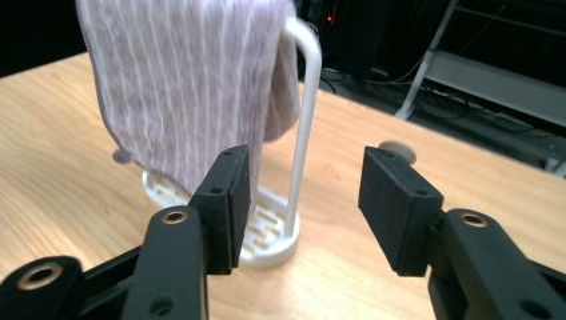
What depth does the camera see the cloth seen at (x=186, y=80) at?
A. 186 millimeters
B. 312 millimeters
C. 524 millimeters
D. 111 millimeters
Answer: A. 186 millimeters
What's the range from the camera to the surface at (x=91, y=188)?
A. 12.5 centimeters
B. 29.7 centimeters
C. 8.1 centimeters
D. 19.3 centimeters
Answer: B. 29.7 centimeters
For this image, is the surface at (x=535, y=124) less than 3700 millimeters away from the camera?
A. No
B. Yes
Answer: B. Yes
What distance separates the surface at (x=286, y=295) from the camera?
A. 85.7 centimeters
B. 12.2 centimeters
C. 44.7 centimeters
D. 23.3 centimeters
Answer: D. 23.3 centimeters
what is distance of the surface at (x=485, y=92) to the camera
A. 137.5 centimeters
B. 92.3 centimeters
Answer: A. 137.5 centimeters
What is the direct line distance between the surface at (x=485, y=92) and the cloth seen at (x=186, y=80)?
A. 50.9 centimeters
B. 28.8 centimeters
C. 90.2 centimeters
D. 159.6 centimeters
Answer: D. 159.6 centimeters
